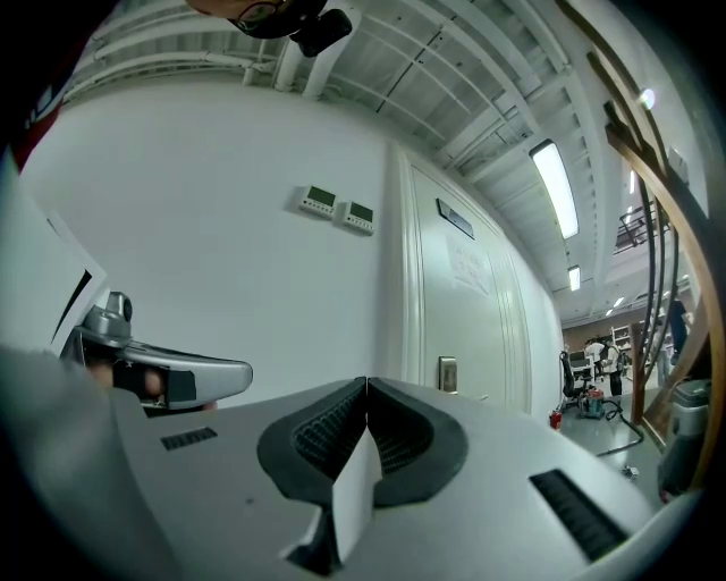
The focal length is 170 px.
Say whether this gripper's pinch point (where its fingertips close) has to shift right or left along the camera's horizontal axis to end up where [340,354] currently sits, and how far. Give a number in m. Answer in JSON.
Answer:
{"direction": "left", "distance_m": 0.042}

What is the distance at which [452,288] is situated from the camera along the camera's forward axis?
572 millimetres

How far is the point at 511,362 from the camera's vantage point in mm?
709

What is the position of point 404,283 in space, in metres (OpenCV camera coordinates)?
(0.093, -0.018, 0.411)

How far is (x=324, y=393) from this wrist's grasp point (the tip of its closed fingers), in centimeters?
3.0

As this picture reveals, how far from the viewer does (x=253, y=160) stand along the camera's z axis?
0.337 meters

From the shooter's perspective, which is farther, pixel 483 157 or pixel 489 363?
pixel 483 157

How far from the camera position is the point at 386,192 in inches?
21.55

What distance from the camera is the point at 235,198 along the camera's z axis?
0.964 feet

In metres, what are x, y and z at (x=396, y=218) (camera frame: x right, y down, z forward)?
(0.093, -0.222, 0.500)

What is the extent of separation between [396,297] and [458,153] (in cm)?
118.0

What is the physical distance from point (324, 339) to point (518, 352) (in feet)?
3.785

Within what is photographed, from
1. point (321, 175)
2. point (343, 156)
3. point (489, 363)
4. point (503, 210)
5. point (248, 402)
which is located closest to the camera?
point (248, 402)

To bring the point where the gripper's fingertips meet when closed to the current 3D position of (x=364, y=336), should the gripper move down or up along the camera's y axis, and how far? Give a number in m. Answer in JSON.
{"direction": "down", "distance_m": 0.044}

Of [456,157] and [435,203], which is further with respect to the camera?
[456,157]

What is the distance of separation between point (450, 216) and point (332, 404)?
2.993 ft

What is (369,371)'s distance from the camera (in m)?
0.335

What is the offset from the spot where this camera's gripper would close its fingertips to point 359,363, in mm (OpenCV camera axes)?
(-7, 94, 223)

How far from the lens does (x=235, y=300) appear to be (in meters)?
0.252

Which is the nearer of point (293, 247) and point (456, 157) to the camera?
point (293, 247)

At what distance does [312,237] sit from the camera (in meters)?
0.360

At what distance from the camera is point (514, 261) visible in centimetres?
121.7

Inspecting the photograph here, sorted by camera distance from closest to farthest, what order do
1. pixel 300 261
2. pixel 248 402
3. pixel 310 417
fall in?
pixel 310 417 < pixel 248 402 < pixel 300 261

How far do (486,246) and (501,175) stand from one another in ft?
3.122

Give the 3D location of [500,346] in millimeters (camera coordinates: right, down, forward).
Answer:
(642, 268, 674)

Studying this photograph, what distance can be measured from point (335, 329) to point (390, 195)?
489mm

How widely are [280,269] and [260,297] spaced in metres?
0.067
